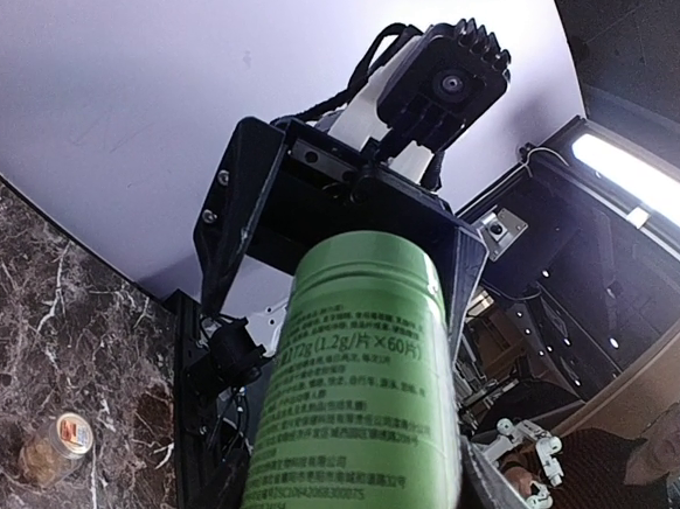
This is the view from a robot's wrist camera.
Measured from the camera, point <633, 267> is 345.6 centimeters away.
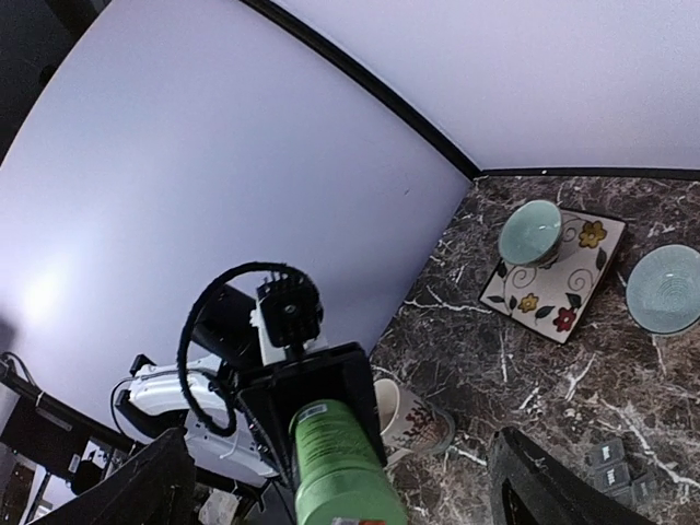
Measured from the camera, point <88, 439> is 75.7 centimeters away.
